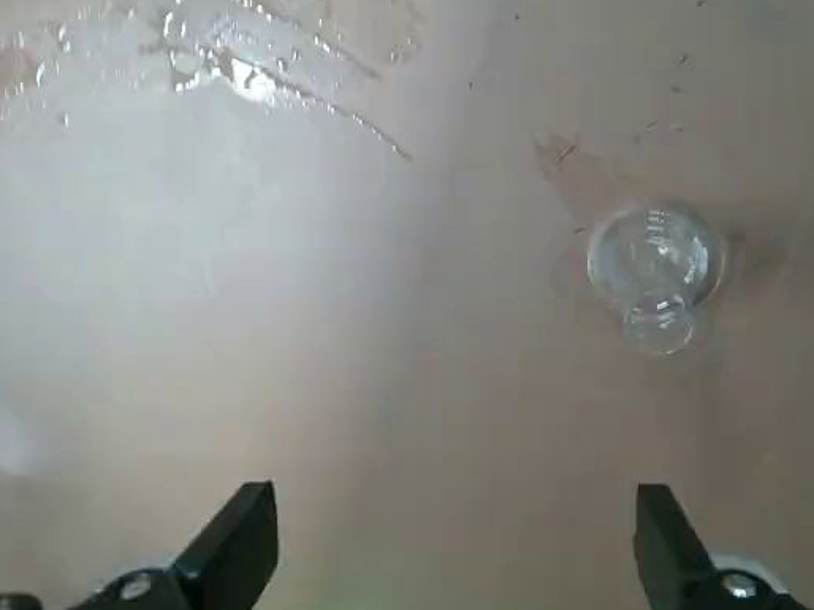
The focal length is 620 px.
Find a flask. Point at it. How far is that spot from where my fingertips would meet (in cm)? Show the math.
Where the fingertips would meet: at (461, 490), depth ≈ 15.6 cm
Flask: at (653, 270), depth ≈ 44.9 cm
Forward = object depth − fingertip depth = 44.9 − 15.6 = 29.3 cm
Right of the fingertips ≈ 12.4 cm
Down from the fingertips ≈ -5.8 cm
Total distance = √(forward² + right² + down²) = √(29.3² + 12.4² + (-5.8)²) = 32.3 cm
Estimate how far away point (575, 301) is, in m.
0.467
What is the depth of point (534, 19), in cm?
42.2
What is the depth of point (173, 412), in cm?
56.7
